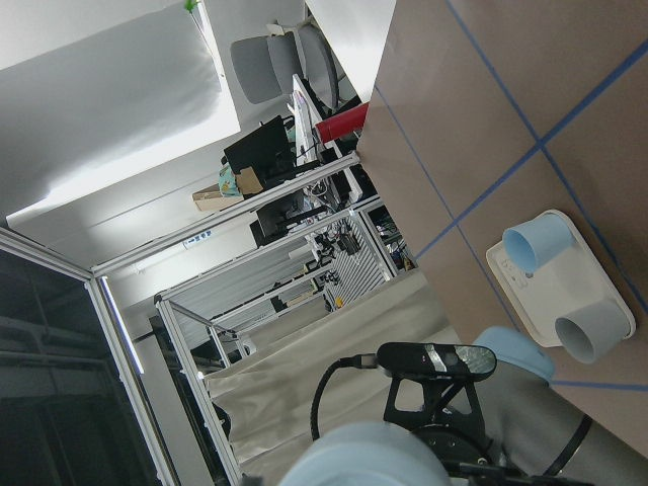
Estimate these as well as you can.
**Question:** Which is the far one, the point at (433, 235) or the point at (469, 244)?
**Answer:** the point at (433, 235)

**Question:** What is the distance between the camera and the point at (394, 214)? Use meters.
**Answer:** 1.47 m

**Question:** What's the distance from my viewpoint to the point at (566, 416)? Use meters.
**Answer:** 0.43 m

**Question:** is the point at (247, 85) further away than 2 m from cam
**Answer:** yes

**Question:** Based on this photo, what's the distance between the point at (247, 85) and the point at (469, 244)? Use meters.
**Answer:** 2.51 m

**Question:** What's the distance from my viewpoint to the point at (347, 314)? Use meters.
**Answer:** 1.98 m

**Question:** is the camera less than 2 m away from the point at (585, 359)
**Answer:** yes

